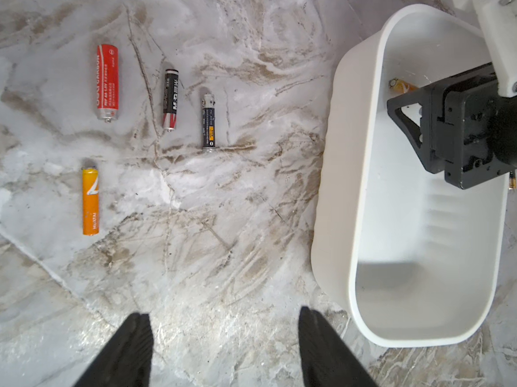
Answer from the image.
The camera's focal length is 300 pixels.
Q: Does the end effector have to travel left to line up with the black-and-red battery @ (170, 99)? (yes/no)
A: yes
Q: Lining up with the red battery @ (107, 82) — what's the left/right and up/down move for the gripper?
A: left by 8.1cm, then up by 4.0cm
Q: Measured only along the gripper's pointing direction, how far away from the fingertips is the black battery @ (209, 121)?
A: 15.7cm
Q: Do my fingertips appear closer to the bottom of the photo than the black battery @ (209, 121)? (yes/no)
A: yes
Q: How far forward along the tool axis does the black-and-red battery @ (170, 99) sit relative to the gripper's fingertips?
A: 15.4cm
